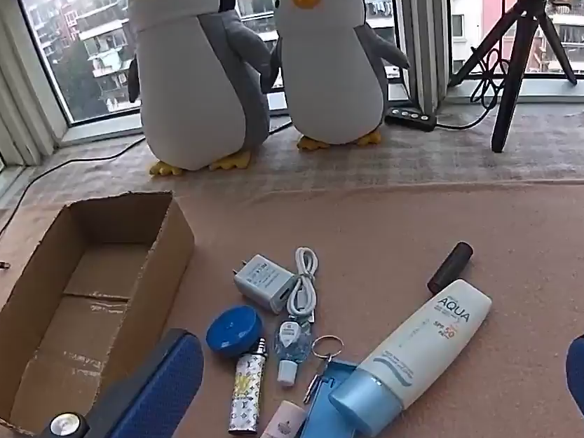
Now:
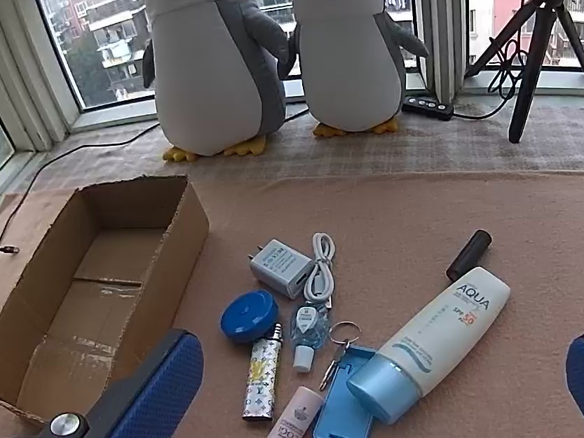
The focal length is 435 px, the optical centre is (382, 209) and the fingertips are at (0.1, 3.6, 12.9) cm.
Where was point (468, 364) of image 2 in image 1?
[449, 377]
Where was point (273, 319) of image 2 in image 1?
[257, 334]
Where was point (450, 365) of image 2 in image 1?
[431, 378]
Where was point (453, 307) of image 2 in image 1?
[433, 320]
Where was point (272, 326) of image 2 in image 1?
[256, 341]
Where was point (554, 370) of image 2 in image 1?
[537, 380]
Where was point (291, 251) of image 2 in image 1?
[274, 266]
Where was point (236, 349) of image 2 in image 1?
[222, 363]
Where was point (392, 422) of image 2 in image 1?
[374, 435]
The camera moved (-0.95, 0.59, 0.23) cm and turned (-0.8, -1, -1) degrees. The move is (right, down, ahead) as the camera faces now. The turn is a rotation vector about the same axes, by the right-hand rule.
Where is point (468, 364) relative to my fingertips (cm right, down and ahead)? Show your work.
Match in image 1: (449, 377)
Lens distortion: too large to triangulate
Estimated depth ≈ 29.6 cm
Right of the camera ≈ 6.2 cm
Down from the camera ≈ 11.3 cm
Offset = (right, down, depth) − fingertips = (6.2, 11.3, 29.6) − (0.1, 3.6, 12.9) = (6.1, 7.7, 16.7) cm
Between the fingers? no
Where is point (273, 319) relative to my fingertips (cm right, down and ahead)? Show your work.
Match in image 1: (257, 334)
Lens distortion: small
With the camera's turn undone = (257, 334) rotated by (0.8, 1, 1) degrees = (264, 325)
Parallax in x = 264 − 273 = -9 px, too small to triangulate
Estimated depth ≈ 32.2 cm
Right of the camera ≈ -8.5 cm
Down from the camera ≈ 8.6 cm
Offset = (right, down, depth) − fingertips = (-8.5, 8.6, 32.2) − (0.1, 3.6, 12.9) = (-8.6, 5.0, 19.3) cm
Between the fingers? no
